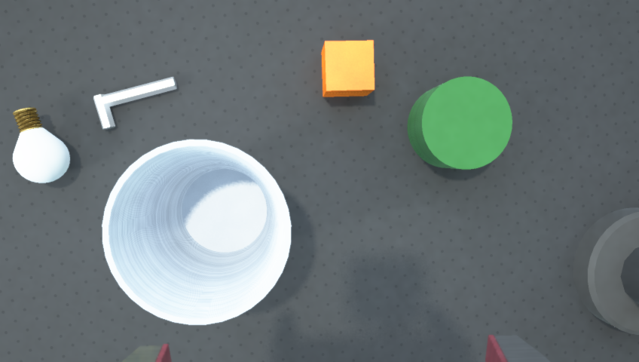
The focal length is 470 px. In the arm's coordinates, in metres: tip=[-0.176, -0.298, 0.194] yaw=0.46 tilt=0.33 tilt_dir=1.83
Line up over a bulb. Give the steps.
Bulb: pixel (38, 149)
Spot straight below the gripper: (304, 232)
Error right in the image ≈ -0.164 m
Error up in the image ≈ 0.062 m
Image right, in the arm's axes = (cos(yaw), sin(yaw)) = (cos(0.46), sin(0.46)) = (0.896, 0.444)
Image up, in the arm's axes = (-sin(yaw), cos(yaw)) = (-0.444, 0.896)
Move = error right × image right + error up × image up = -0.164 × (0.896, 0.444) + 0.062 × (-0.444, 0.896) = (-0.174, -0.017) m
Target = tip + move = (-0.176, -0.298) + (-0.174, -0.017) = (-0.350, -0.315) m
Length of the move = √((-0.174)² + (-0.017)²) = 0.175 m
Lined up already (within 0.02 m)? 0.175 ≥ 0.02, so no
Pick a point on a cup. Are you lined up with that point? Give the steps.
Cup: pixel (196, 231)
Spot straight below the gripper: (304, 232)
Error right in the image ≈ -0.075 m
Error up in the image ≈ 0.004 m
Image right, in the arm's axes = (cos(yaw), sin(yaw)) = (cos(0.46), sin(0.46)) = (0.896, 0.444)
Image up, in the arm's axes = (-sin(yaw), cos(yaw)) = (-0.444, 0.896)
Move = error right × image right + error up × image up = -0.075 × (0.896, 0.444) + 0.004 × (-0.444, 0.896) = (-0.069, -0.030) m
Target = tip + move = (-0.176, -0.298) + (-0.069, -0.030) = (-0.245, -0.328) m
Length of the move = √((-0.069)² + (-0.030)²) = 0.075 m
Lined up (within 0.02 m)? 0.075 ≥ 0.02, so no
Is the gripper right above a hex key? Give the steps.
Hex key: pixel (128, 96)
Spot straight below the gripper: (304, 232)
Error right in the image ≈ -0.116 m
Error up in the image ≈ 0.097 m
Image right, in the arm's axes = (cos(yaw), sin(yaw)) = (cos(0.46), sin(0.46)) = (0.896, 0.444)
Image up, in the arm's axes = (-sin(yaw), cos(yaw)) = (-0.444, 0.896)
Move = error right × image right + error up × image up = -0.116 × (0.896, 0.444) + 0.097 × (-0.444, 0.896) = (-0.147, 0.035) m
Target = tip + move = (-0.176, -0.298) + (-0.147, 0.035) = (-0.323, -0.263) m
Length of the move = √((-0.147)² + 0.035²) = 0.151 m
Lined up (within 0.02 m)? 0.151 ≥ 0.02, so no
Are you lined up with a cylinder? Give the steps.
Cylinder: pixel (460, 124)
Spot straight below the gripper: (304, 232)
Error right in the image ≈ 0.100 m
Error up in the image ≈ 0.071 m
Image right, in the arm's axes = (cos(yaw), sin(yaw)) = (cos(0.46), sin(0.46)) = (0.896, 0.444)
Image up, in the arm's axes = (-sin(yaw), cos(yaw)) = (-0.444, 0.896)
Move = error right × image right + error up × image up = 0.100 × (0.896, 0.444) + 0.071 × (-0.444, 0.896) = (0.058, 0.108) m
Target = tip + move = (-0.176, -0.298) + (0.058, 0.108) = (-0.118, -0.190) m
Length of the move = √(0.058² + 0.108²) = 0.123 m
Lined up (within 0.02 m)? 0.123 ≥ 0.02, so no
